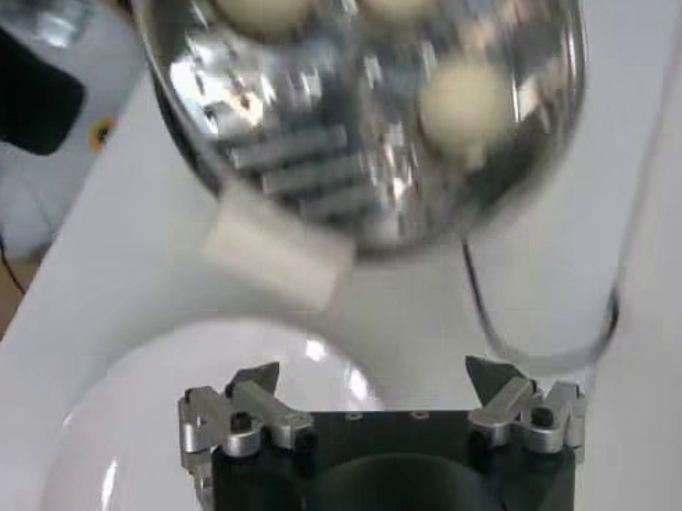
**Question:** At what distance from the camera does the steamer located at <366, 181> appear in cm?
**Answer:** 34.2 centimeters.

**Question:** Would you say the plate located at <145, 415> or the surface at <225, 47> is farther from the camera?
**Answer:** The plate located at <145, 415>.

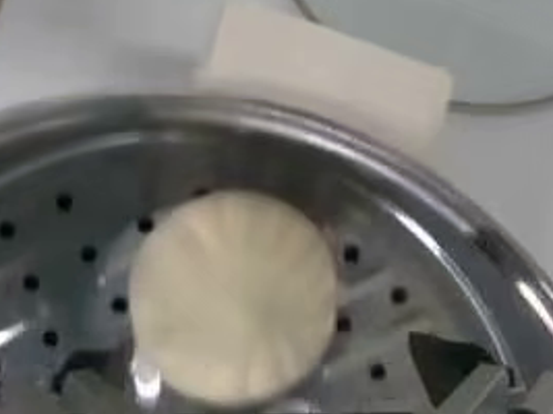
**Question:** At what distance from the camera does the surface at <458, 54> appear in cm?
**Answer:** 41.8 centimeters.

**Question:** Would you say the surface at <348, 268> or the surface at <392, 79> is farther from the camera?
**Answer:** The surface at <348, 268>.

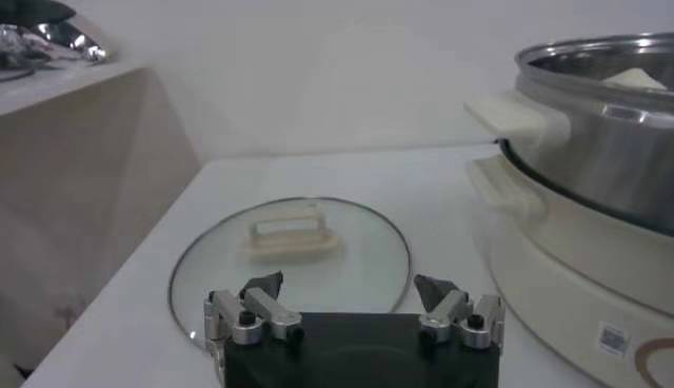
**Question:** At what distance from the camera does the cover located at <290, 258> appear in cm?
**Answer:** 42.0 centimeters.

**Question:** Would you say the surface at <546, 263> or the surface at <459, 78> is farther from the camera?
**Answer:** The surface at <459, 78>.

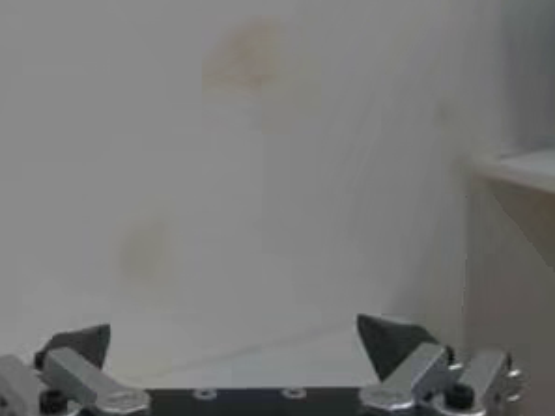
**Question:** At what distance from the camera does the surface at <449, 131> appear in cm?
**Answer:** 72.3 centimeters.

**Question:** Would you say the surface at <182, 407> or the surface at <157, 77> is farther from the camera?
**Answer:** The surface at <157, 77>.

